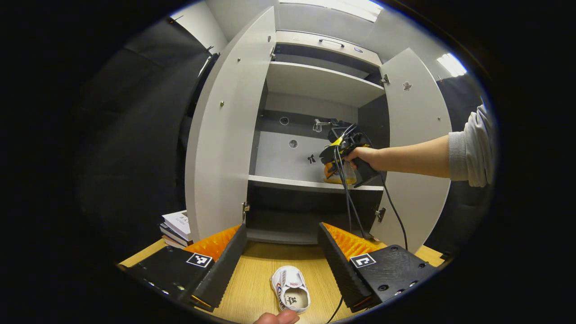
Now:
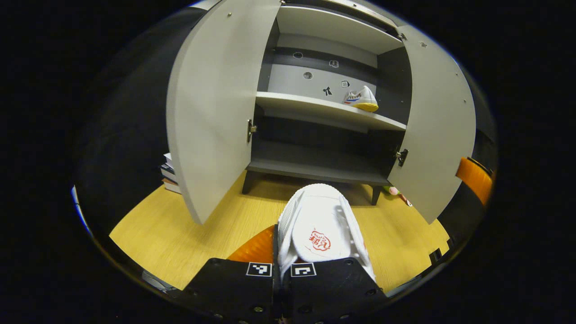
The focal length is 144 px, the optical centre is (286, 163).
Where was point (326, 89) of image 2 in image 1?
[311, 157]
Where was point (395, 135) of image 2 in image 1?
[374, 194]
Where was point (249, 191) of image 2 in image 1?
[245, 252]
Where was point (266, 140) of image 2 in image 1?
[256, 209]
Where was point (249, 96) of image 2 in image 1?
[242, 179]
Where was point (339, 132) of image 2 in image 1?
[322, 195]
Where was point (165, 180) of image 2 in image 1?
[165, 236]
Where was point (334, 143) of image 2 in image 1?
[318, 205]
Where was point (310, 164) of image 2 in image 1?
[298, 232]
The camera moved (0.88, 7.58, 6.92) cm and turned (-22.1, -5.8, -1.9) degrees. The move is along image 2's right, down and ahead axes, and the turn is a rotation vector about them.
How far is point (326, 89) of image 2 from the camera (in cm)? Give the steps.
Match in image 1: (311, 157)
Lens distortion: too large to triangulate
Depth ≈ 51.0 cm
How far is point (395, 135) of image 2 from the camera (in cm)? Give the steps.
Match in image 1: (374, 194)
Lens distortion: too large to triangulate
Depth ≈ 36.6 cm
